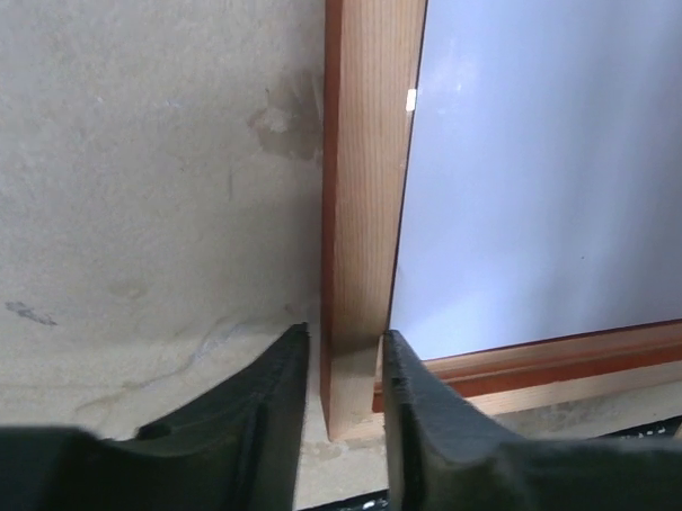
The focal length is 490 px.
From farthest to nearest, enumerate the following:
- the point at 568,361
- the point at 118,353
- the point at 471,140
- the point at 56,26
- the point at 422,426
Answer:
1. the point at 568,361
2. the point at 118,353
3. the point at 471,140
4. the point at 56,26
5. the point at 422,426

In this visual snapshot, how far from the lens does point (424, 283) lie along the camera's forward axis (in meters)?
0.146

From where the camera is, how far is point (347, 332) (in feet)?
0.447

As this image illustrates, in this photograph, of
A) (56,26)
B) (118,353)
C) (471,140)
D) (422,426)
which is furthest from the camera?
(118,353)

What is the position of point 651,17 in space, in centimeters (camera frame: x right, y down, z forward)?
(7.4, -5.7, 11.0)

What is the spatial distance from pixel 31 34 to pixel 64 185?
0.106 ft

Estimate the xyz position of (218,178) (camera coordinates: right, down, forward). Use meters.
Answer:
(-0.030, -0.019, 0.120)

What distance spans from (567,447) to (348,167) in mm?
83

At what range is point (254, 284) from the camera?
0.462 ft

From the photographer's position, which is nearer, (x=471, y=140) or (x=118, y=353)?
(x=471, y=140)

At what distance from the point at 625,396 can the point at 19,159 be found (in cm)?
25.1

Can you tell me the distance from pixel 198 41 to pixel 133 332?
8.5cm

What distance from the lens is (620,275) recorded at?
6.37 inches

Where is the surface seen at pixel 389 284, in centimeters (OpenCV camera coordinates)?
(1.3, 0.8, 13.0)

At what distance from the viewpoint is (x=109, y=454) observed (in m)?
0.039

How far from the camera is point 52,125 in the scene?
0.106 m

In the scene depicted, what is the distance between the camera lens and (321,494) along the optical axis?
222mm

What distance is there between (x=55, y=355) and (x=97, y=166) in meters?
0.063

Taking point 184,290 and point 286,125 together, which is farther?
point 184,290

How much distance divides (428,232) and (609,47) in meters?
0.064

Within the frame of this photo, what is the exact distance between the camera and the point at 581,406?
0.218 metres

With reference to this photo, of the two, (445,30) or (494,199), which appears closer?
(445,30)

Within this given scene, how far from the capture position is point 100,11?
0.095 metres
